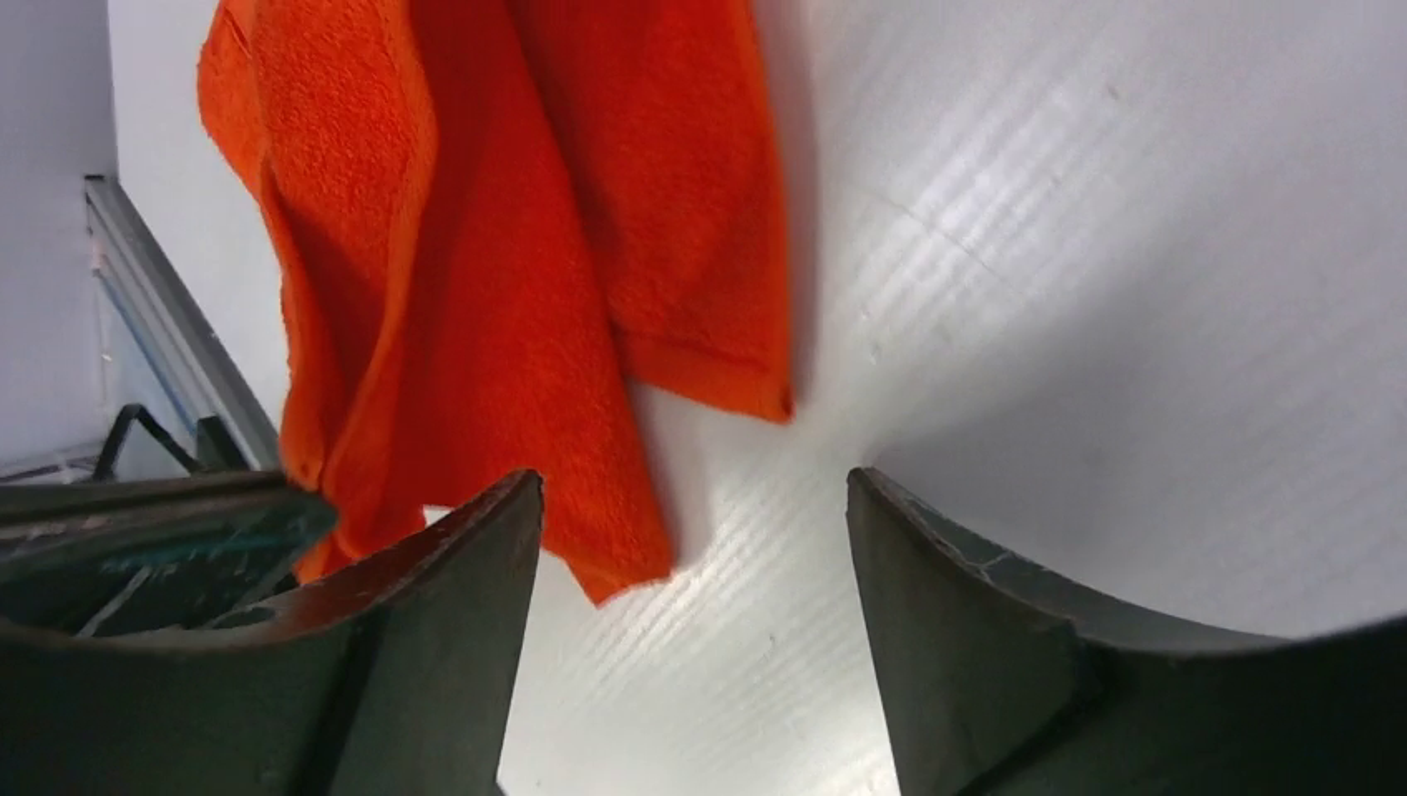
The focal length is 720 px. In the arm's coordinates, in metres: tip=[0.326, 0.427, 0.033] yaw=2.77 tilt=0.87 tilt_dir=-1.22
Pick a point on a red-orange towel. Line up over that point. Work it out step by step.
Red-orange towel: at (500, 156)
Spot straight below the gripper: (758, 449)
Offset right in the image ≈ -0.055 m
Offset up in the image ≈ 0.067 m
Image right, in the arm's axes = (cos(yaw), sin(yaw)) = (cos(2.77), sin(2.77)) = (-0.932, 0.363)
Image up, in the arm's axes = (-sin(yaw), cos(yaw)) = (-0.363, -0.932)
Move = offset right × image right + offset up × image up = -0.055 × (-0.932, 0.363) + 0.067 × (-0.363, -0.932) = (0.027, -0.082) m
Target = tip + move = (0.326, 0.427) + (0.027, -0.082) = (0.353, 0.345) m
Length of the move = √(0.027² + (-0.082)²) = 0.086 m
Lined up before the move (within 0.02 m)? 0.086 ≥ 0.02, so no
